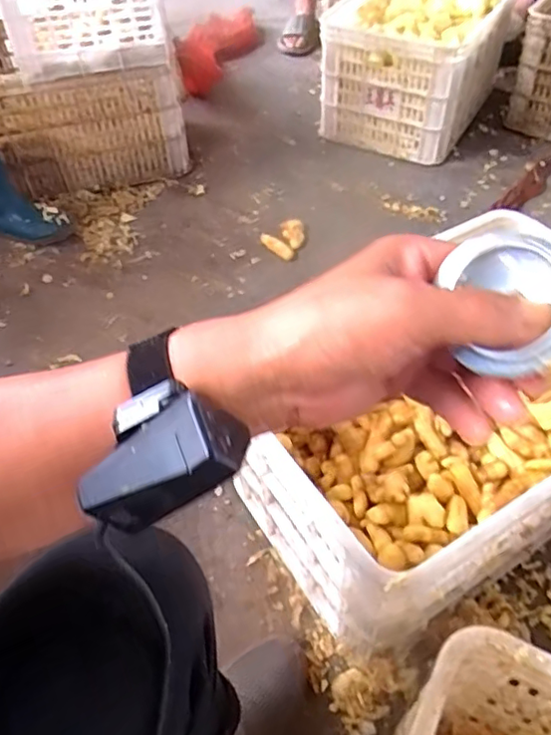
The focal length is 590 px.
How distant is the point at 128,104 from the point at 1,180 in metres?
0.321

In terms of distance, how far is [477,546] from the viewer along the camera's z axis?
1.765 feet

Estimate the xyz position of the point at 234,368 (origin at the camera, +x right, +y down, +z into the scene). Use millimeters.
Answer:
(-17, 1, 248)

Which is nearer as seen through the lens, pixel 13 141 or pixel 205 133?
pixel 13 141

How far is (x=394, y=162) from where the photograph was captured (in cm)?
146.9

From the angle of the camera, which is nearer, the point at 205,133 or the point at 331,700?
the point at 331,700

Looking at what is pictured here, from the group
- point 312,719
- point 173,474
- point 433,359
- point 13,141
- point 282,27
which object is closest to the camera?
point 173,474

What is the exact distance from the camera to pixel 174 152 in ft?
4.639

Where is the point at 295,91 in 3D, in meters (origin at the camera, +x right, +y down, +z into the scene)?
(0.059, -0.814, 1.712)

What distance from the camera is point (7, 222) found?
48.86 inches

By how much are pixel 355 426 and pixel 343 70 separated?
0.962 metres

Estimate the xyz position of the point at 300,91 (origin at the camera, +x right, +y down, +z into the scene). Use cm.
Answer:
(7.4, -81.7, 171.7)

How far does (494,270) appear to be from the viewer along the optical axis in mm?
243

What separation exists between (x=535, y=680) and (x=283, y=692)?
31.1 centimetres

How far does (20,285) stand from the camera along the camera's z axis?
1.213 metres

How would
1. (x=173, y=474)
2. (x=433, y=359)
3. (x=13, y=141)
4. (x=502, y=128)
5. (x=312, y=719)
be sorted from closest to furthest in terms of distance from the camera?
(x=173, y=474), (x=433, y=359), (x=312, y=719), (x=13, y=141), (x=502, y=128)

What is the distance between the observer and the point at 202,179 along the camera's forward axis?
1.408m

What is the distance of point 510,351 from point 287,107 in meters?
1.592

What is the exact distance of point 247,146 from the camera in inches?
55.67

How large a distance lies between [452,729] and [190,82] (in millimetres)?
1498

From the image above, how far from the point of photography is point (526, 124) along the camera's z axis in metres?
1.457

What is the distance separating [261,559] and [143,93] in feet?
3.328

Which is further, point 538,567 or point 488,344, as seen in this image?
point 538,567
